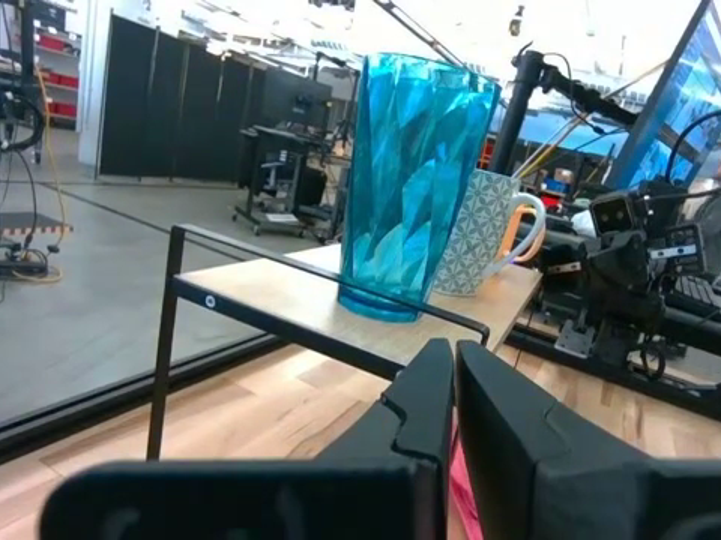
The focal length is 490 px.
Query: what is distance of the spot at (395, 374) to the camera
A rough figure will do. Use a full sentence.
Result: The camera sees the spot at (395, 374) at a depth of 10 inches.
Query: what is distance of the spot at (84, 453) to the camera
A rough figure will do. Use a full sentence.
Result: The camera sees the spot at (84, 453) at a depth of 15 inches.
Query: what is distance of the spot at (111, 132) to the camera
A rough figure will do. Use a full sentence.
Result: The camera sees the spot at (111, 132) at a depth of 190 inches.
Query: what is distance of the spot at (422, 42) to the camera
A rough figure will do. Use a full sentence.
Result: The camera sees the spot at (422, 42) at a depth of 178 inches.
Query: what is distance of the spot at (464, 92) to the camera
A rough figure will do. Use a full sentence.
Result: The camera sees the spot at (464, 92) at a depth of 10 inches.
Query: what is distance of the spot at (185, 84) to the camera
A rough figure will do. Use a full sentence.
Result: The camera sees the spot at (185, 84) at a depth of 199 inches.
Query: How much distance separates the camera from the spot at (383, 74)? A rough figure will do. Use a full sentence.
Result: The distance from the camera to the spot at (383, 74) is 10 inches.
